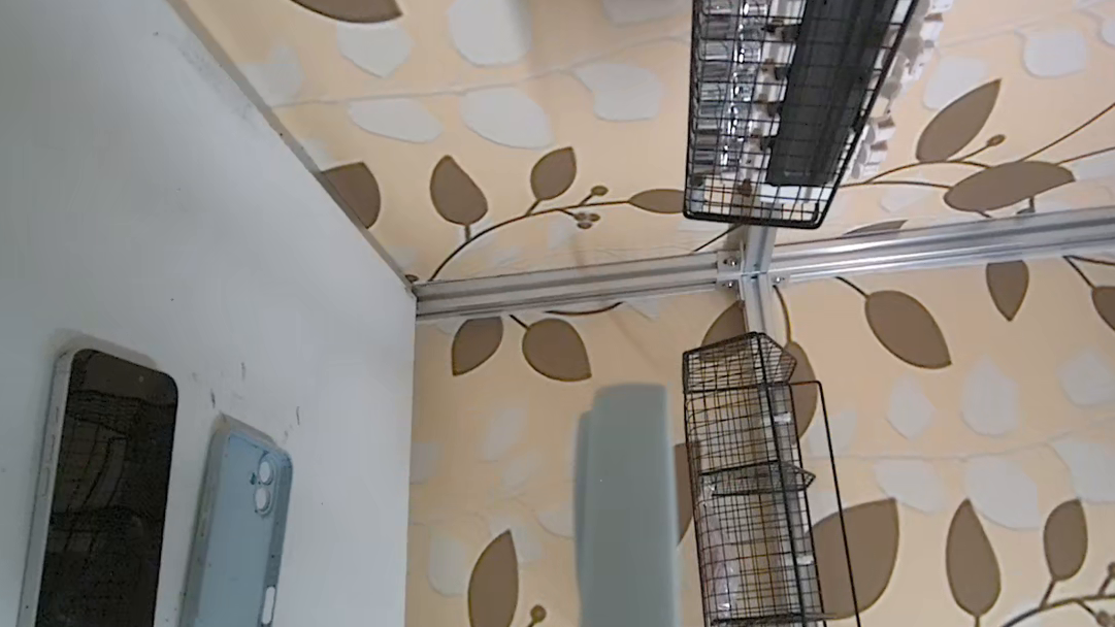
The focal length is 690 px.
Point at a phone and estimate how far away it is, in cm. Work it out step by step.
Position in the image: (113, 401)
Edge pixels: (34, 516), (162, 533)
Size in the image = sqrt((162 - 34)^2 + (533 - 516)^2) = 129 px
Real size: about 6.4 cm
Distance = focal length * real size / size in the image = 690 * 6.4 / 129 = 34.2 cm
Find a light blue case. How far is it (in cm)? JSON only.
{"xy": [244, 487], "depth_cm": 45.8}
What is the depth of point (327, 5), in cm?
48.5
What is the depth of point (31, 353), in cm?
31.6
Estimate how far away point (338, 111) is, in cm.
57.8
